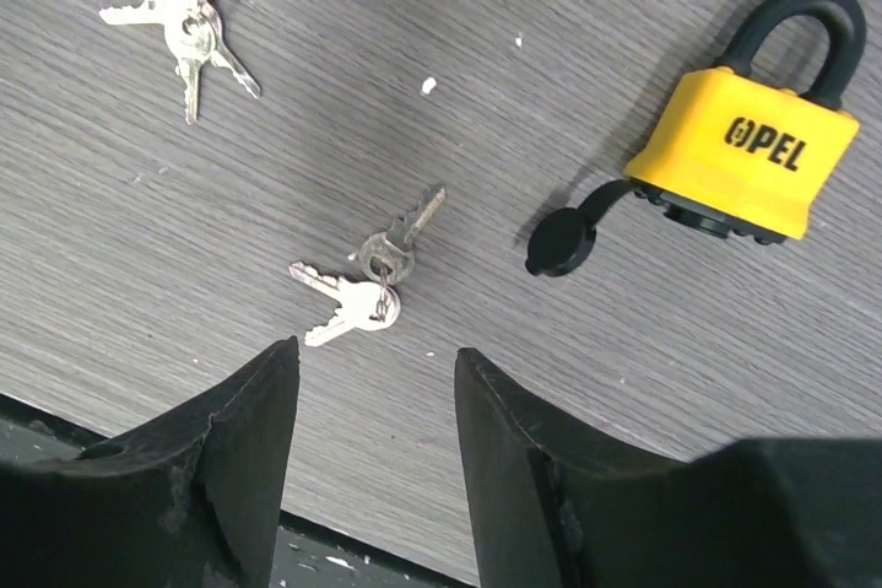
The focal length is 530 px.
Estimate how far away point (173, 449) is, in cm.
7.6
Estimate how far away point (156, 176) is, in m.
0.179
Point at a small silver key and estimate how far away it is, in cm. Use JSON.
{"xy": [384, 254], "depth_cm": 18.8}
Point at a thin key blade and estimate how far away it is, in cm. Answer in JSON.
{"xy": [406, 227], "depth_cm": 18.4}
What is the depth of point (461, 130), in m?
0.169
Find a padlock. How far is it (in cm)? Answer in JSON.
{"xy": [737, 158], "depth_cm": 14.3}
